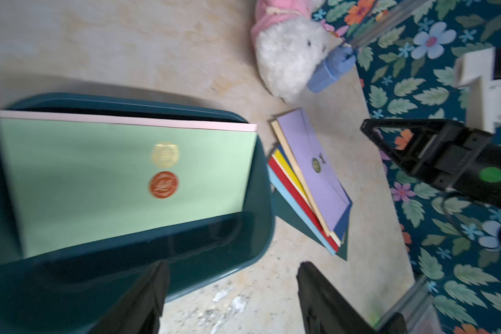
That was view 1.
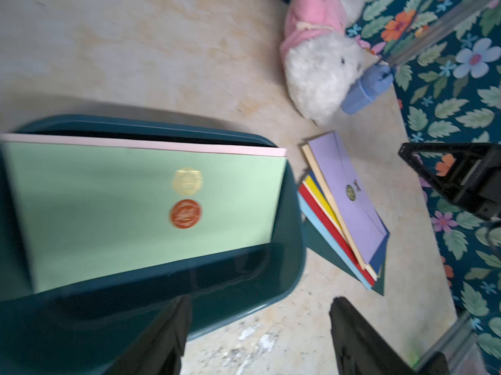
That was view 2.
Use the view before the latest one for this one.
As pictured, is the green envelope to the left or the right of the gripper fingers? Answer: left
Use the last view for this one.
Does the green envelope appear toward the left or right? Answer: left
